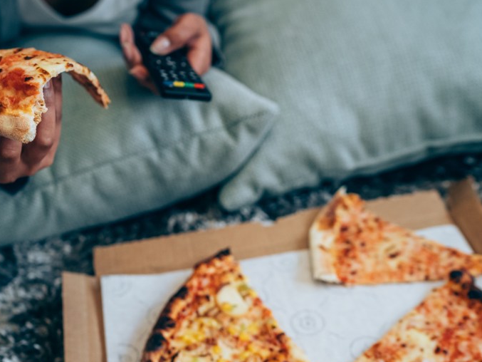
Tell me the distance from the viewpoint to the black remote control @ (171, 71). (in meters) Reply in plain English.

In this image, the depth of the black remote control @ (171, 71) is roughly 0.814 meters.

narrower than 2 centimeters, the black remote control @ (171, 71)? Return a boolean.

false

